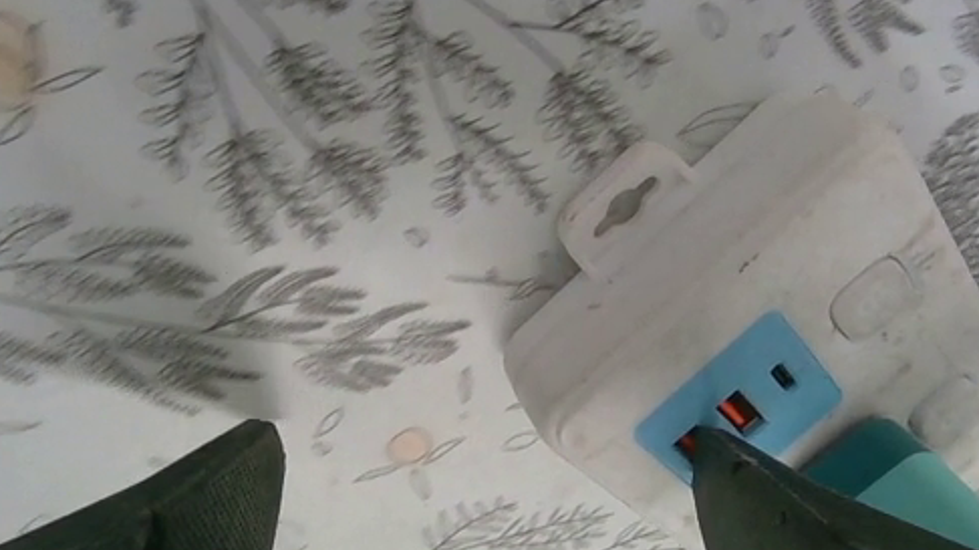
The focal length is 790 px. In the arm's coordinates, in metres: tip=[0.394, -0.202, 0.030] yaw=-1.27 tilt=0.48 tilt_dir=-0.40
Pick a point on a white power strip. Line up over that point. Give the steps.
White power strip: pixel (804, 218)
Where the gripper would land: (456, 387)
Gap right in the picture ≈ 0.051 m
Gap up in the picture ≈ 0.042 m
Picture right, in the arm's axes = (cos(yaw), sin(yaw)) = (cos(-1.27), sin(-1.27)) = (0.296, -0.955)
Picture up, in the arm's axes = (-sin(yaw), cos(yaw)) = (0.955, 0.296)
Move = gap right * picture right + gap up * picture up = 0.051 * (0.296, -0.955) + 0.042 * (0.955, 0.296) = (0.055, -0.036) m
Target = tip + move = (0.394, -0.202) + (0.055, -0.036) = (0.449, -0.238) m
Distance to move = sqrt(0.055^2 + (-0.036)^2) = 0.066 m
Lined up before the move (within 0.02 m)? 0.066 >= 0.02, so no
